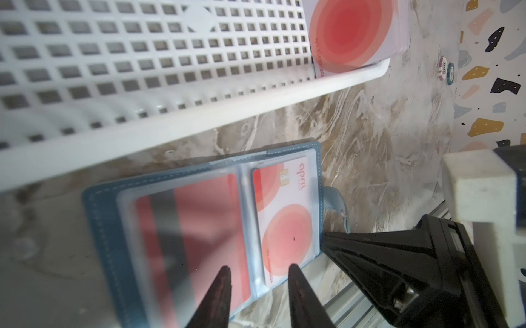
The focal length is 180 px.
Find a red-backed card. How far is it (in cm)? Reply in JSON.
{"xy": [190, 224], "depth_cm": 10.7}
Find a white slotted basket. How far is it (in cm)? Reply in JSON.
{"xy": [121, 76], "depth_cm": 8.6}
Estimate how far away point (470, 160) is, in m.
0.103
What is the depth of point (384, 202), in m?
0.258
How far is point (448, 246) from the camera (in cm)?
14.0
